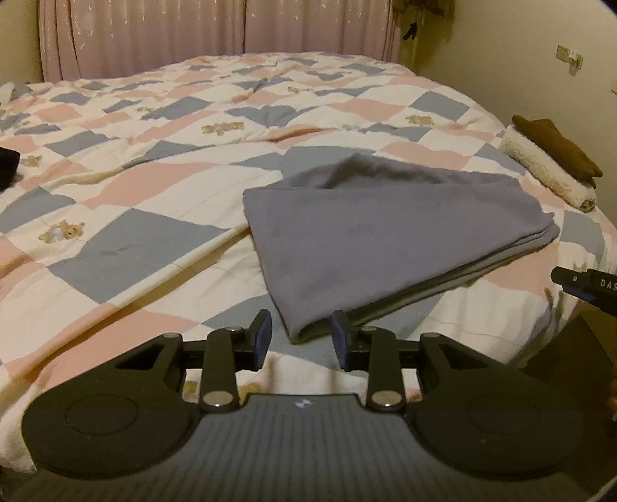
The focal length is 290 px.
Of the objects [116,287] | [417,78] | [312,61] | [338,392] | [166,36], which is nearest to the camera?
[338,392]

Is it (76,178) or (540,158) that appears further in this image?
(540,158)

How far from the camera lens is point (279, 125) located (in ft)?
1.761

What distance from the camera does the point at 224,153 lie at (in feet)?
1.353

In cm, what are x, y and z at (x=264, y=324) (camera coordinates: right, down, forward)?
(-1.6, 3.3, 12.0)

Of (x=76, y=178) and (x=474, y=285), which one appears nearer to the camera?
(x=474, y=285)

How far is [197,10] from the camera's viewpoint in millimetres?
1222

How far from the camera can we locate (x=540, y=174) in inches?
18.31

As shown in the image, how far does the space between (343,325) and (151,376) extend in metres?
0.080

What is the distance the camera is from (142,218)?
0.946 ft

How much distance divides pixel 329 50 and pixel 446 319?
200.7 centimetres

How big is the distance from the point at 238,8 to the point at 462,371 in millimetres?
1988

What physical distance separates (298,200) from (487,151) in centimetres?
49.1

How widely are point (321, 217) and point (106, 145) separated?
49.5cm

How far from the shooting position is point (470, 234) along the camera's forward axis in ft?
0.916

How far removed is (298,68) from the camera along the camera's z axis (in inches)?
37.20

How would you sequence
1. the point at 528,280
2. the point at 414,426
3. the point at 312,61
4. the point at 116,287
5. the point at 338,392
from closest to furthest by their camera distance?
1. the point at 414,426
2. the point at 338,392
3. the point at 116,287
4. the point at 528,280
5. the point at 312,61

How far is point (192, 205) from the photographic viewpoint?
0.302m

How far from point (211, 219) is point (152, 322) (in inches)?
4.94

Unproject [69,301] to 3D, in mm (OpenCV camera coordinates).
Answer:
(-218, 50, 202)

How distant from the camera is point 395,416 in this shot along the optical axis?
54 millimetres

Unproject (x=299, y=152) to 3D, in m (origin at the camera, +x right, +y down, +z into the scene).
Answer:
(-0.005, -0.149, 0.436)

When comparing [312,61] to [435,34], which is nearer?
[312,61]
